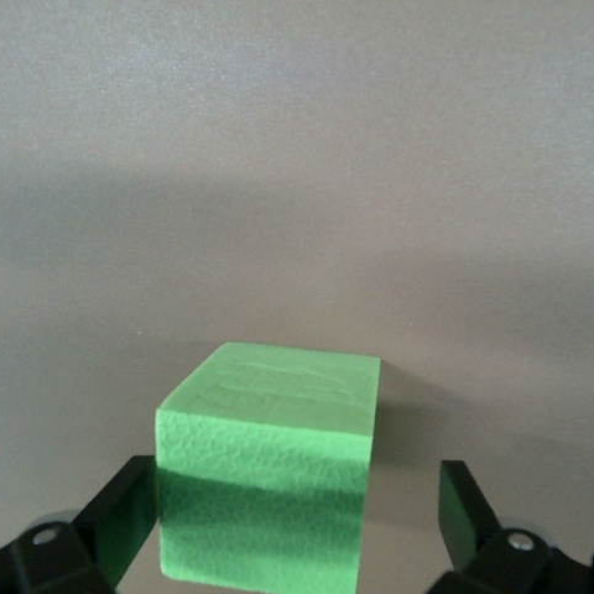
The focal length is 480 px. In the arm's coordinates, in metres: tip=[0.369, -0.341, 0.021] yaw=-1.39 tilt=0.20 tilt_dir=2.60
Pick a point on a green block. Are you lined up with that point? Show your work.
Green block: pixel (270, 475)
Spot straight below the gripper: (299, 483)
Offset right in the image ~ -0.002 m
Offset up in the image ~ 0.023 m
Image right, in the arm's axes = (cos(yaw), sin(yaw)) = (cos(-1.39), sin(-1.39)) = (0.180, -0.984)
Image up, in the arm's axes = (-sin(yaw), cos(yaw)) = (0.984, 0.180)
Move = offset right * image right + offset up * image up = -0.002 * (0.180, -0.984) + 0.023 * (0.984, 0.180) = (0.022, 0.006) m
Target = tip + move = (0.369, -0.341) + (0.022, 0.006) = (0.391, -0.335) m
Distance to move = sqrt(0.022**2 + 0.006**2) = 0.023 m
Lined up (within 0.02 m)? 0.023 >= 0.02, so no
